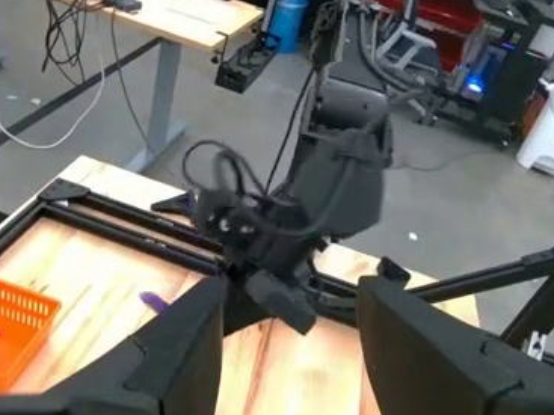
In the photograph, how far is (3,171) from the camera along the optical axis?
2148mm

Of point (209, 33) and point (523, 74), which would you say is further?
point (523, 74)

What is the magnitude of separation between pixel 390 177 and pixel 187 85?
59.29 inches

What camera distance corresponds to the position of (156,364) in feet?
0.212

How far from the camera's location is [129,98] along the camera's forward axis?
295.7 centimetres

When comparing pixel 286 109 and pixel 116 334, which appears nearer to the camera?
pixel 116 334

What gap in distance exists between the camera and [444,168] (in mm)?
3450

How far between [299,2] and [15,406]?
474.3 centimetres

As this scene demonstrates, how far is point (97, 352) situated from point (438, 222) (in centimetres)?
252.9

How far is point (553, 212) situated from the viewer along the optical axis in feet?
11.029

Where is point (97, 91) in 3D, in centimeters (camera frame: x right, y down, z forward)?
(-110.9, -71.5, 295.8)

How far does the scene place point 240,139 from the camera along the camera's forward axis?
117.55 inches

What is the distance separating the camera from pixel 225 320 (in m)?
0.441

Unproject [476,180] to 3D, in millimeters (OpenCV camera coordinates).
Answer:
(1369, -186, 3450)

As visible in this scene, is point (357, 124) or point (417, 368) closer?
point (417, 368)

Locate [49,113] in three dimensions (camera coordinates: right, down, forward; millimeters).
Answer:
(-1257, -515, 2624)

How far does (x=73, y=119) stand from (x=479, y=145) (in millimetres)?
3023

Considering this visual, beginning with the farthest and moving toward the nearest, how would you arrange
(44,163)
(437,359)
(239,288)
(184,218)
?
(44,163), (184,218), (239,288), (437,359)

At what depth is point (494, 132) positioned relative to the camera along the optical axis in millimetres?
3959

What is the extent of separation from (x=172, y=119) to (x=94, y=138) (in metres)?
0.510

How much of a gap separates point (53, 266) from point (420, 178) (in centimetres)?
285.0

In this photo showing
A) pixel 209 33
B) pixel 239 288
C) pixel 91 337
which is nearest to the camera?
pixel 239 288

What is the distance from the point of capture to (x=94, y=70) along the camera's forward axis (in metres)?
3.151
